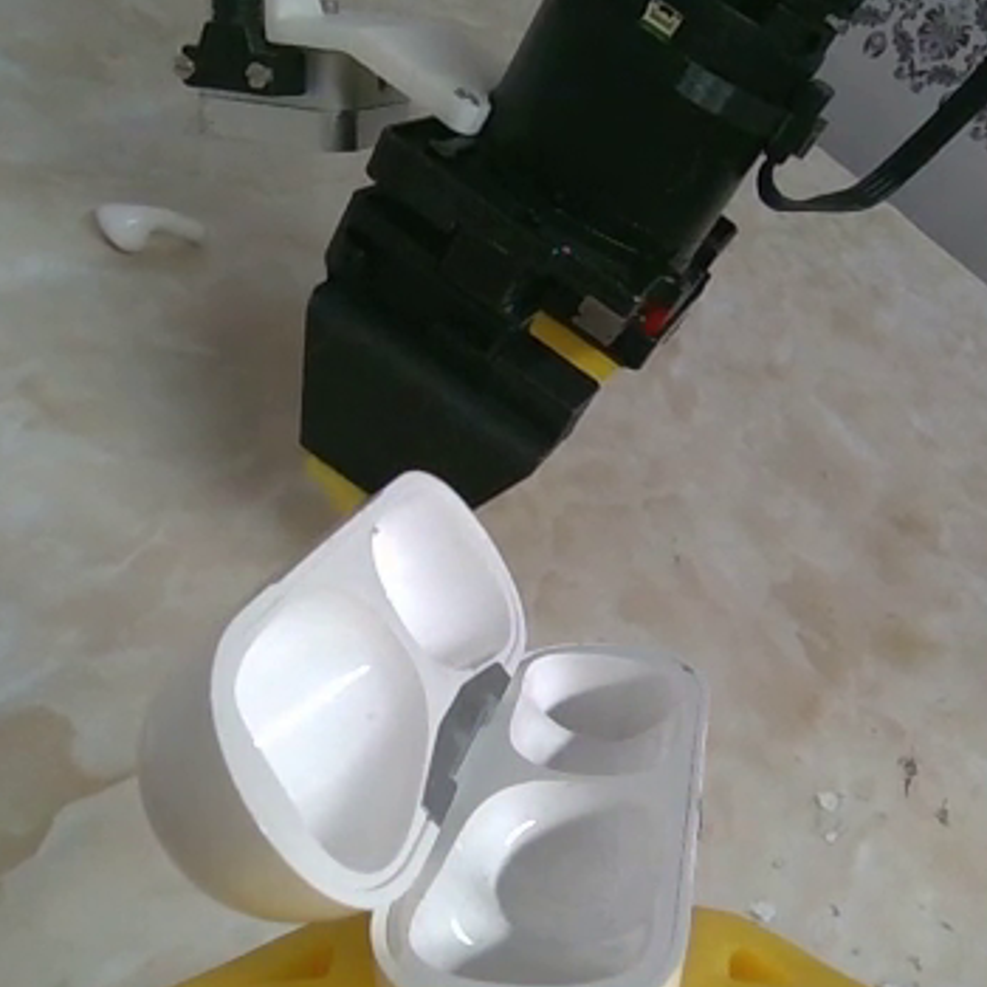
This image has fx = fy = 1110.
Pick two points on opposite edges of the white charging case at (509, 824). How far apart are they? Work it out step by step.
True size: about 3.7 cm
Endpoints: (234, 620), (680, 951)
Apparent size = sqrt((680 - 234)^2 + (951 - 620)^2) = 555 px
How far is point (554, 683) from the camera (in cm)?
10.9
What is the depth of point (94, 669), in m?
0.24
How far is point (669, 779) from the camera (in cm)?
9.2
